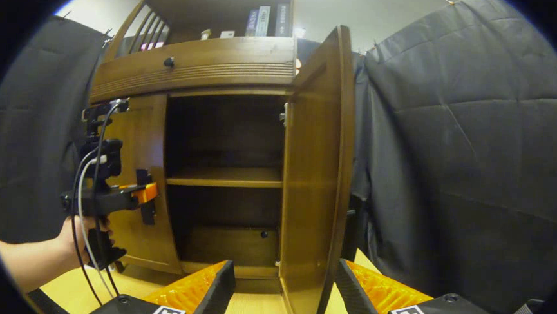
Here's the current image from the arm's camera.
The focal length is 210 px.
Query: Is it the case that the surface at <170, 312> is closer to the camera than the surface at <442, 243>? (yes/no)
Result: yes
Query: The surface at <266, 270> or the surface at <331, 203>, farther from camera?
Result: the surface at <266, 270>
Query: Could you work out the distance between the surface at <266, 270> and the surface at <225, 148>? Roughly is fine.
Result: 479 millimetres
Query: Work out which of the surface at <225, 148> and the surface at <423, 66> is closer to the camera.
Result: the surface at <225, 148>
